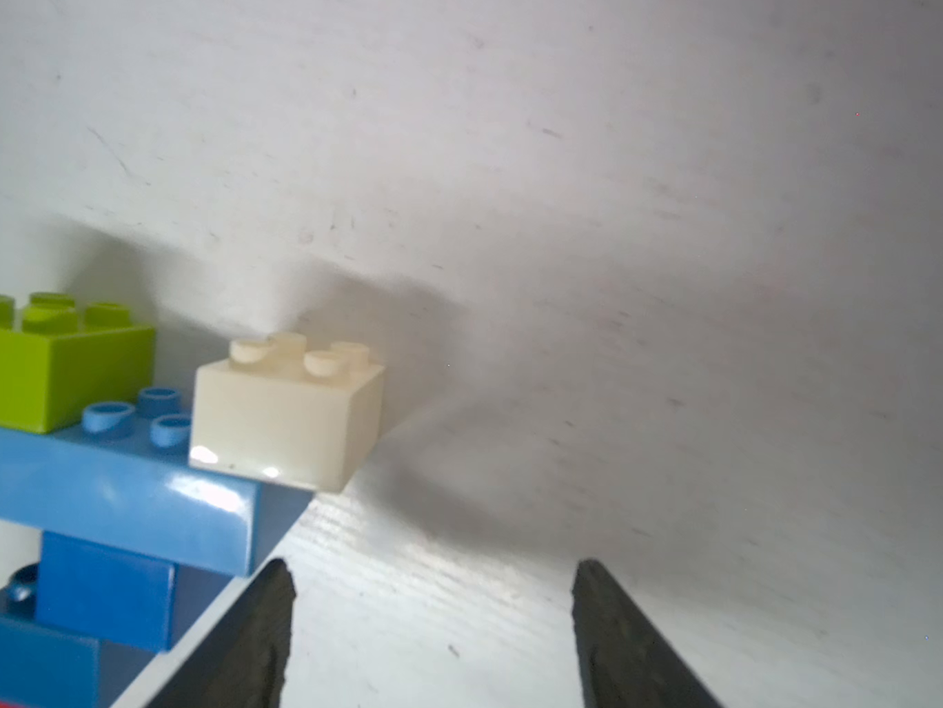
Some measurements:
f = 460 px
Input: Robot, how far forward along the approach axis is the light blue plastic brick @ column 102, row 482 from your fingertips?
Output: 1.0 cm more.
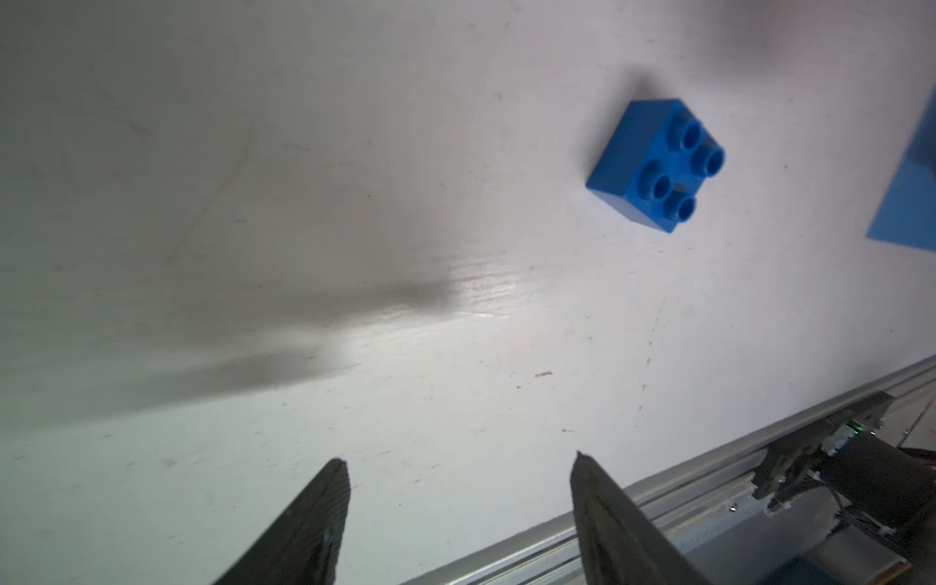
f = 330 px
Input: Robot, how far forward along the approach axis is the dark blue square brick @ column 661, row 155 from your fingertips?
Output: 5.1 cm more.
